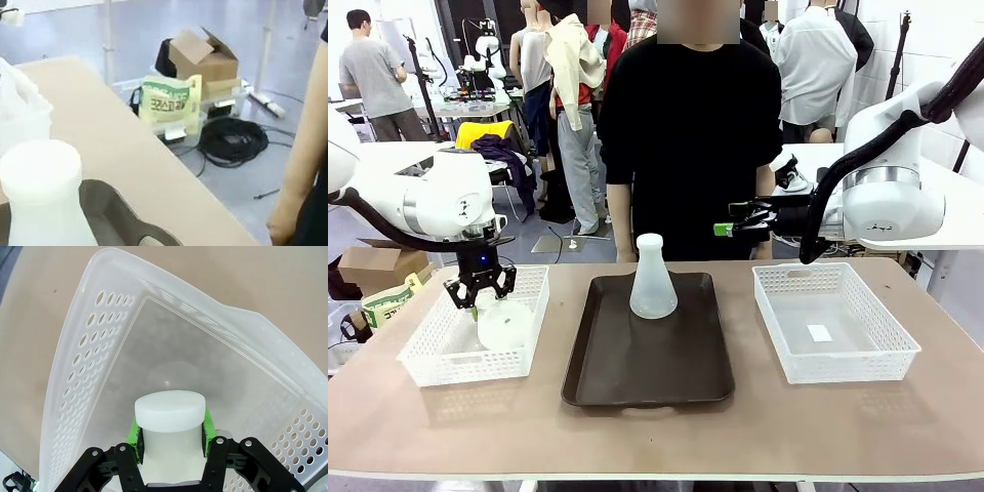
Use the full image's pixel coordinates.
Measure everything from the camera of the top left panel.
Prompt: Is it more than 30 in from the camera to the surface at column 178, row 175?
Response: no

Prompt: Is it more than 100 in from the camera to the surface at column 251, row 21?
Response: yes

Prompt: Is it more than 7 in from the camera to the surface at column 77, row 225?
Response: yes

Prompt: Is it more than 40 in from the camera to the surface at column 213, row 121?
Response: yes

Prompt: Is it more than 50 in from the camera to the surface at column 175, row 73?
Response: yes

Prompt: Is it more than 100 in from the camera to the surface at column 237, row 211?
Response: no

